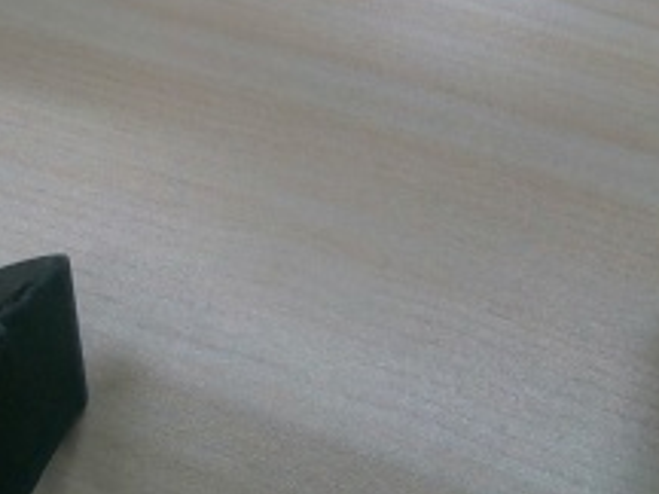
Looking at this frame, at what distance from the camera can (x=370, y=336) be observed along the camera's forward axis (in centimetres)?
10.6

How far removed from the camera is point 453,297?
108mm

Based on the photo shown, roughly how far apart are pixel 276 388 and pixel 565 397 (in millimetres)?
44

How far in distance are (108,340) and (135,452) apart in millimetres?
18

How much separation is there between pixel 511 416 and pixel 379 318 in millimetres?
25

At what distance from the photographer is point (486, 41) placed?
0.130 meters

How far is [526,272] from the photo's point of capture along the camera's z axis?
109mm

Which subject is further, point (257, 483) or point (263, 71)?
point (263, 71)

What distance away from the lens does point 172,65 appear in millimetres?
128

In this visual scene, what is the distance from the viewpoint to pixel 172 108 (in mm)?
124

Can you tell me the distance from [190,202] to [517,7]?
77 millimetres

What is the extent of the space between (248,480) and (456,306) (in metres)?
0.042

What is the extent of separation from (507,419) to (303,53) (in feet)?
0.253

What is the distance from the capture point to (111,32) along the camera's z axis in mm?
132

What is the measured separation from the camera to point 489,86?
12.5 cm

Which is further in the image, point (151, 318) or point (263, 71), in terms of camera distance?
point (263, 71)

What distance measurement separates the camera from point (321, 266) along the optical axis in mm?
111

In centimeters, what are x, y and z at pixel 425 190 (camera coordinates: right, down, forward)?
(1.7, -1.0, 11.6)

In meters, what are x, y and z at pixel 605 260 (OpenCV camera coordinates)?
(0.046, 0.002, 0.110)

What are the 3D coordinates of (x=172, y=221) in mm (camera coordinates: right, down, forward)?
(-27, -5, 115)

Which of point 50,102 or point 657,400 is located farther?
point 50,102
